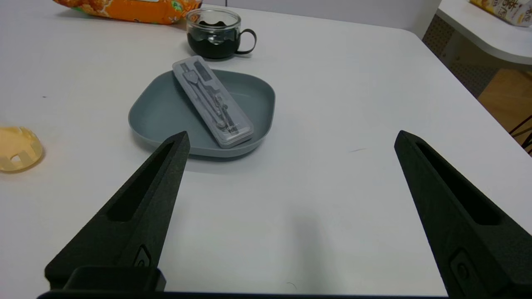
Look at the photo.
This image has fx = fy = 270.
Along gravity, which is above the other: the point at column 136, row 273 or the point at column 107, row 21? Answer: the point at column 136, row 273
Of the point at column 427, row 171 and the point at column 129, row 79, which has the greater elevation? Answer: the point at column 427, row 171
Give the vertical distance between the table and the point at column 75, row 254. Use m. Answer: 0.117 m
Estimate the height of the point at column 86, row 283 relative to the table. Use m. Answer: 0.122 m
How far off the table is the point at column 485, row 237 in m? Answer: 0.125 m
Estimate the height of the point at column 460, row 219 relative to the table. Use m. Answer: 0.122 m
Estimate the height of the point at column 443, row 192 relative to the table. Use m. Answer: 0.121 m
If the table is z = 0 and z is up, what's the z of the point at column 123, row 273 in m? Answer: 0.122 m
